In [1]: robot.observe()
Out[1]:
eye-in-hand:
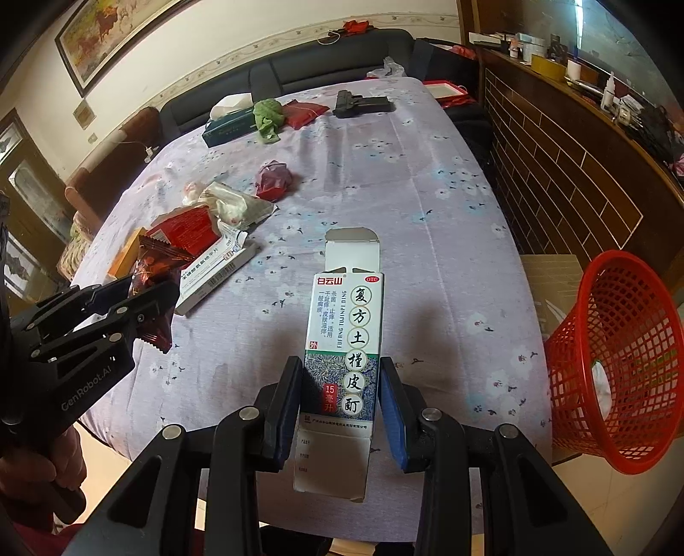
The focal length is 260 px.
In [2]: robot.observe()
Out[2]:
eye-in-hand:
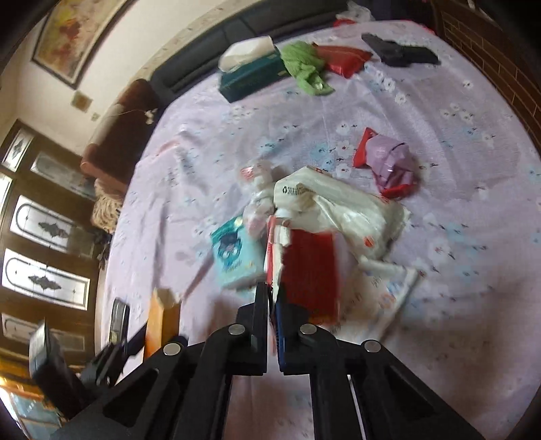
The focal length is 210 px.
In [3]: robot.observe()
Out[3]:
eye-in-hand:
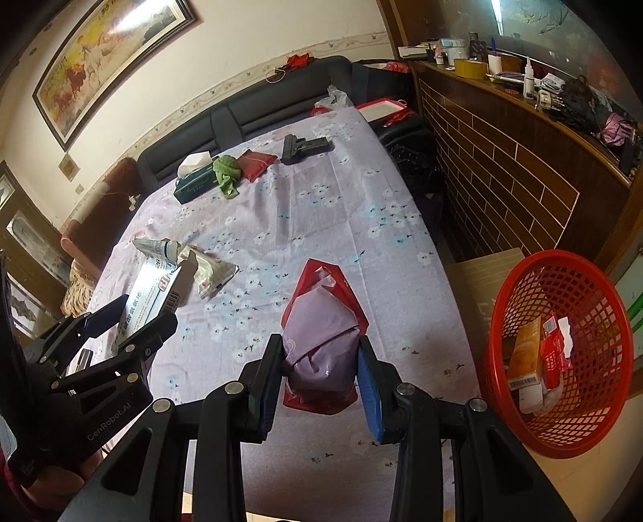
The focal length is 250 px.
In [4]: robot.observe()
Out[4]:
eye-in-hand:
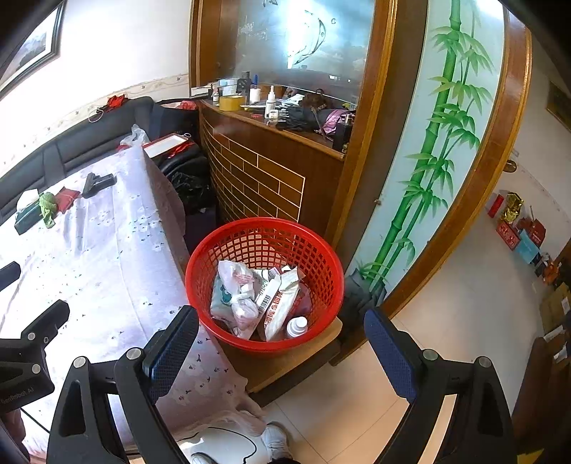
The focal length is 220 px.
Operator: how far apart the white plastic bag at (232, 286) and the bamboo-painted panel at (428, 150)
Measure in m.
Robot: Approximately 0.493 metres.
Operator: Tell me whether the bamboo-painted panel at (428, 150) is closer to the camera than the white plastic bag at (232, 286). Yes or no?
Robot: No.
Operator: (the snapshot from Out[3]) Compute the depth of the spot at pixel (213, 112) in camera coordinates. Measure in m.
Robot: Approximately 1.284 metres.
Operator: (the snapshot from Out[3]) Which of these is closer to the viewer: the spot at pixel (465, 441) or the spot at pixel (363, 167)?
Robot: Going with the spot at pixel (465, 441).
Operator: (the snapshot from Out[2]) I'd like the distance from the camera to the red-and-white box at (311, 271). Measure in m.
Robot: I'd say 0.132 metres.
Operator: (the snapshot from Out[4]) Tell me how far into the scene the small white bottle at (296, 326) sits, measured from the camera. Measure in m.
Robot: Maybe 0.274 metres.
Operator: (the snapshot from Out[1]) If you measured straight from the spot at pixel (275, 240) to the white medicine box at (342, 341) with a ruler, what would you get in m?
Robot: I get 0.207 metres.
